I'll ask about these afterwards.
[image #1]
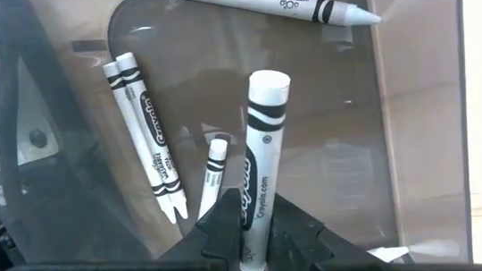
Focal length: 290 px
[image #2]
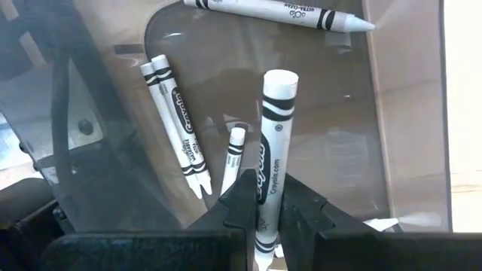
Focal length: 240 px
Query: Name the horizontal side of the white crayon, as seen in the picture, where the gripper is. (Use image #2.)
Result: Right
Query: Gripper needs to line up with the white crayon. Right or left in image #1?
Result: Left
